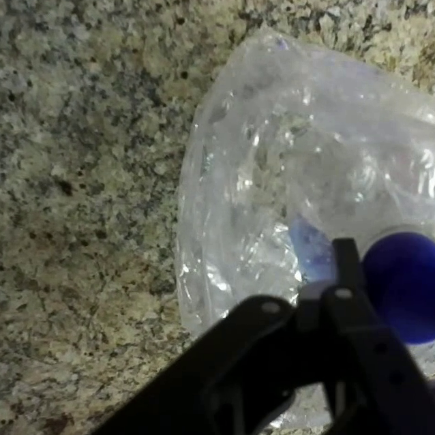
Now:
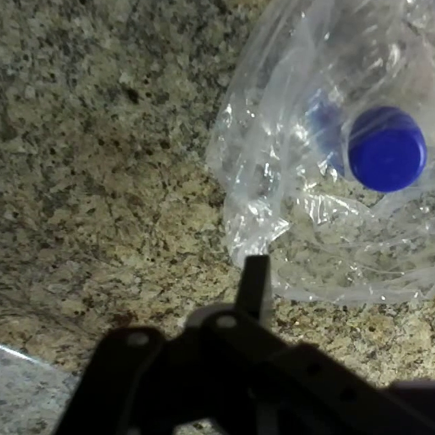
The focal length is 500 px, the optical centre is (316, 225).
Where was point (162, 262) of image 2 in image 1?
[101, 355]
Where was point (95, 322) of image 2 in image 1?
[24, 430]
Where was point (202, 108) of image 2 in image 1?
[140, 196]
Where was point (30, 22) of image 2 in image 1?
out of view
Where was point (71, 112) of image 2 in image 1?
out of view
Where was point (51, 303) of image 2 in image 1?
out of view
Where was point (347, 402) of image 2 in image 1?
on the gripper
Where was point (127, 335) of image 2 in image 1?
on the gripper
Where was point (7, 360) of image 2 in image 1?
out of view
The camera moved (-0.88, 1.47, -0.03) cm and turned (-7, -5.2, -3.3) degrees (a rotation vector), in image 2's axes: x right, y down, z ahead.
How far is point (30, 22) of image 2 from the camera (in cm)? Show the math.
Match in image 1: out of view, so can't triangulate
Depth by eye ≈ 34.5 cm
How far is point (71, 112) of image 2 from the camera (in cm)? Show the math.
Match in image 1: out of view, so can't triangulate
Depth by eye ≈ 37.5 cm
